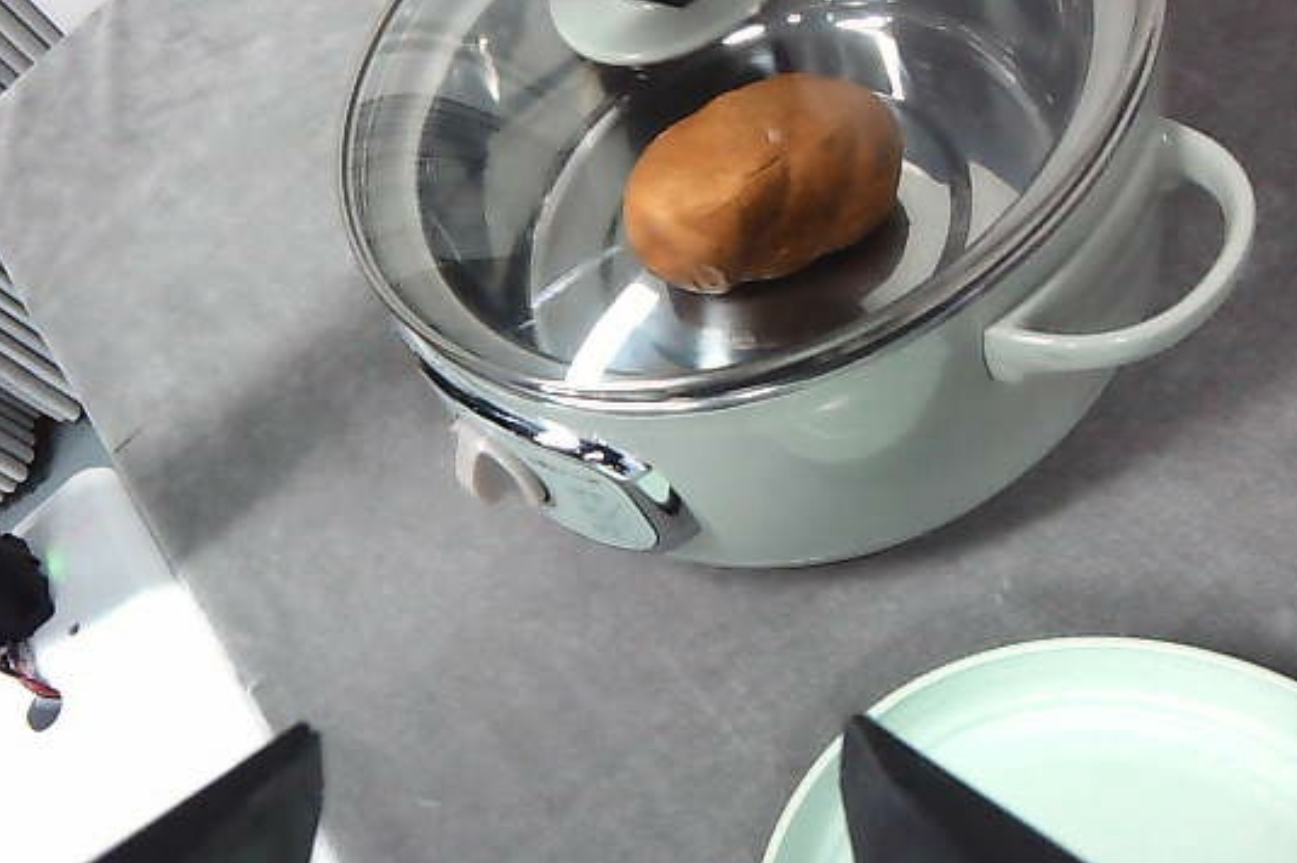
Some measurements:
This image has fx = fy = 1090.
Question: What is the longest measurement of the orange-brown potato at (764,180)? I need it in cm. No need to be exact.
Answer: about 9 centimetres

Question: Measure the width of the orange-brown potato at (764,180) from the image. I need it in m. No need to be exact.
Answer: about 0.06 metres

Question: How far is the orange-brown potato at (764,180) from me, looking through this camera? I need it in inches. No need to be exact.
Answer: about 14 inches

